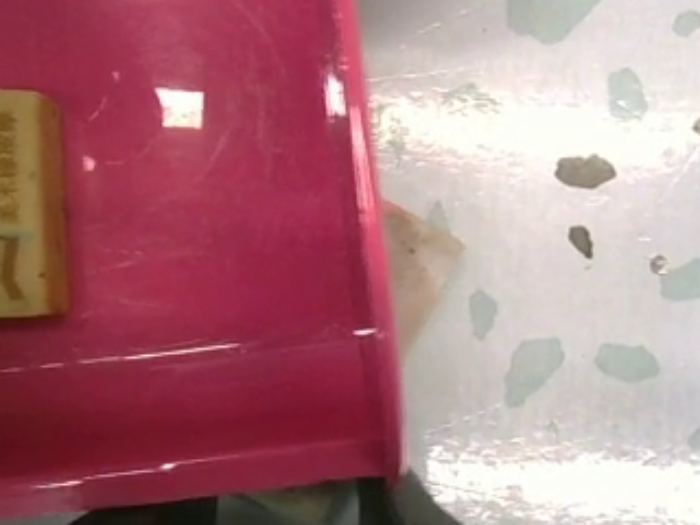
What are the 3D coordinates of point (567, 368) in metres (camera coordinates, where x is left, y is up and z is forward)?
(-0.039, -0.019, 0.152)

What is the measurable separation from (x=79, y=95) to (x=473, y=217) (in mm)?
70

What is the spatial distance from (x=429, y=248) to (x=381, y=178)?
0.59 inches

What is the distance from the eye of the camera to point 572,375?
152mm

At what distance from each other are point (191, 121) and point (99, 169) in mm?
17

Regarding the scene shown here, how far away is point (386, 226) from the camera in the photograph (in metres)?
0.15

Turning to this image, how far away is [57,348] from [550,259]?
0.09 m

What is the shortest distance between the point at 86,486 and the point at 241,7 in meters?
0.08

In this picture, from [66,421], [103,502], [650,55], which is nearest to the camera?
[103,502]

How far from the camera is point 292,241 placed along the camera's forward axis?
0.14 m

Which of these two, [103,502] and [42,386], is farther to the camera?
[42,386]

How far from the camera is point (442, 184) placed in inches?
6.01

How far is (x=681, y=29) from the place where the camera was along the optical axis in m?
0.15

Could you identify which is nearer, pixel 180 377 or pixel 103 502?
pixel 103 502

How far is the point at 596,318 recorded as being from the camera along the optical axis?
0.502 feet

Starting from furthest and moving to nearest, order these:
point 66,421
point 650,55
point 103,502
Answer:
1. point 650,55
2. point 66,421
3. point 103,502

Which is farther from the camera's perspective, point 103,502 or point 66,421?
point 66,421

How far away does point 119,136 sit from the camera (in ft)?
0.47

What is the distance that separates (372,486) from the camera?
0.12 m

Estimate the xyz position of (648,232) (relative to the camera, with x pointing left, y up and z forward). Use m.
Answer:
(-0.053, 0.005, 0.154)

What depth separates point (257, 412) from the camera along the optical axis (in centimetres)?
13.5

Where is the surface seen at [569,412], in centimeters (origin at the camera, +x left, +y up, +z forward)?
(-3.9, -2.7, 15.2)

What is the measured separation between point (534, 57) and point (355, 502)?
8.5cm
